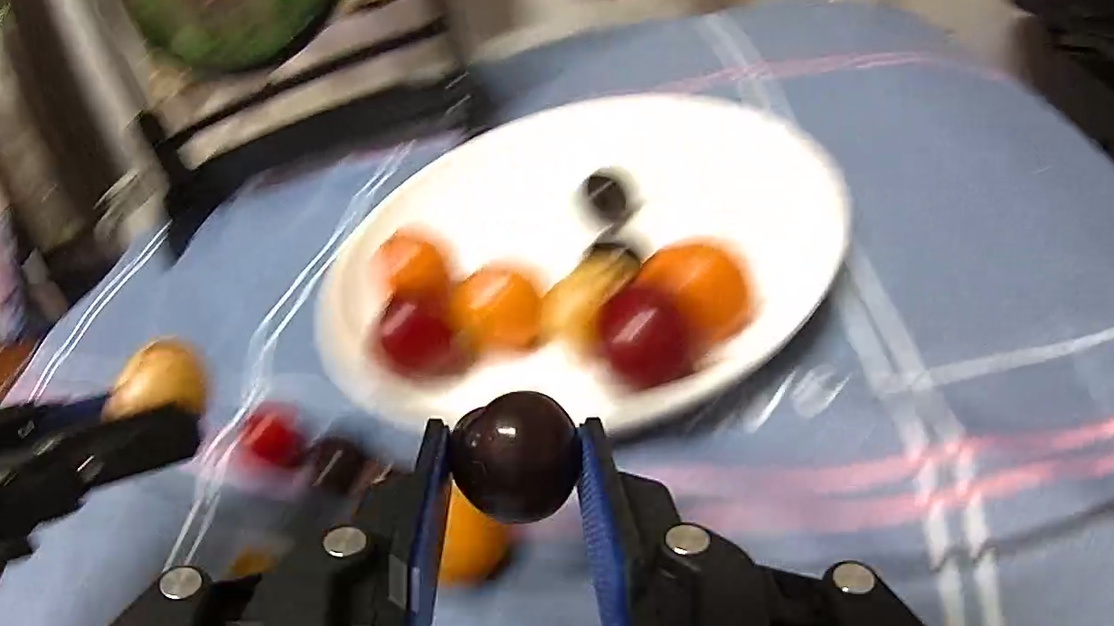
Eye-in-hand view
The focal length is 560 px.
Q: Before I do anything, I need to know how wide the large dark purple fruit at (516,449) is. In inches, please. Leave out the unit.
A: 1.1
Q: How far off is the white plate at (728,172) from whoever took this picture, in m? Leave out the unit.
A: 0.279
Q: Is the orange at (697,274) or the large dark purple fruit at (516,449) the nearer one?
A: large dark purple fruit
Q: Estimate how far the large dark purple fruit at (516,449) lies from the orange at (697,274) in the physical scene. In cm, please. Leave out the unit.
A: 11.5
